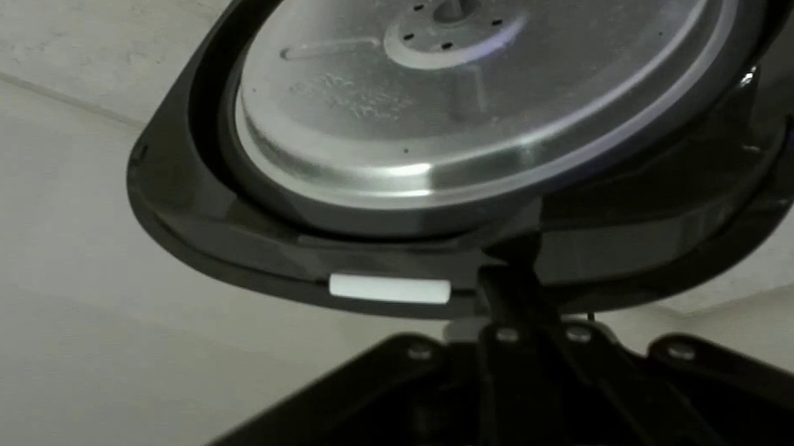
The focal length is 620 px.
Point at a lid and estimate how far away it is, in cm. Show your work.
Location: (471, 56)
Opposite edges: (243, 71), (704, 71)
Span in pixels = 704 - 243 = 461 px
Real span ≈ 16.3 cm
Depth = focal length · real span / span in pixels = 620 · 16.3 / 461 = 21.9 cm
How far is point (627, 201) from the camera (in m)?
0.157
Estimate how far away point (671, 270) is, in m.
0.158
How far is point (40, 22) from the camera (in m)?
0.652
